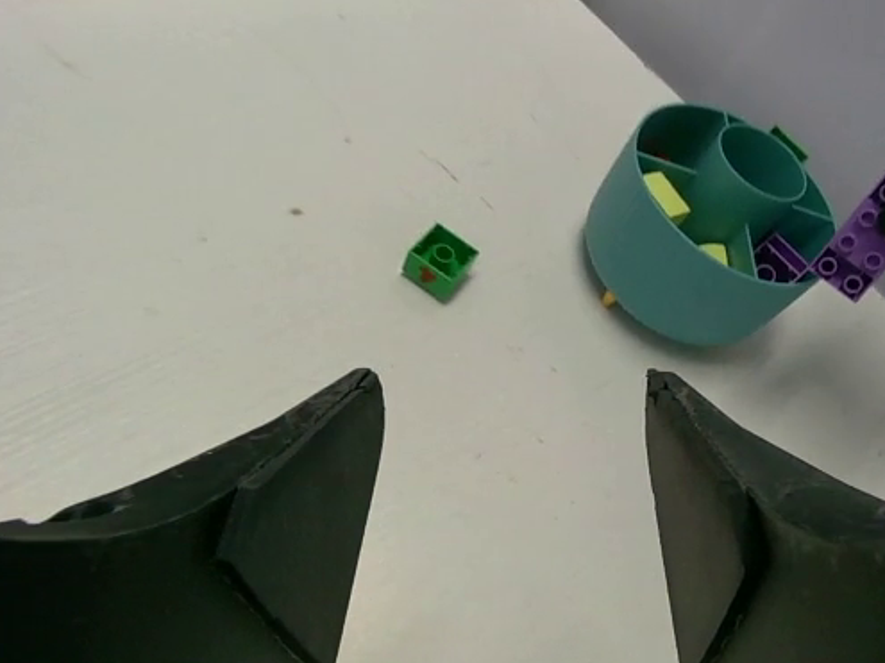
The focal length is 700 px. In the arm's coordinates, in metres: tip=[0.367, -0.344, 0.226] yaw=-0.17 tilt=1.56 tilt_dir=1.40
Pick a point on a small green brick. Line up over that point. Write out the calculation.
Small green brick: pixel (437, 263)
Going straight down, the gripper lands at: (337, 627)
Offset right in the picture ~ 0.018 m
Offset up in the picture ~ 0.199 m
Picture right, in the arm's axes = (cos(yaw), sin(yaw)) = (cos(-0.17), sin(-0.17)) = (0.986, -0.169)
Picture up, in the arm's axes = (-sin(yaw), cos(yaw)) = (0.169, 0.986)
Move = offset right * picture right + offset up * picture up = 0.018 * (0.986, -0.169) + 0.199 * (0.169, 0.986) = (0.051, 0.193) m
Goal = tip + move = (0.367, -0.344) + (0.051, 0.193) = (0.418, -0.151) m
Length of the move = sqrt(0.051**2 + 0.193**2) = 0.200 m
Lined up already (within 0.02 m)? 0.200 >= 0.02, so no
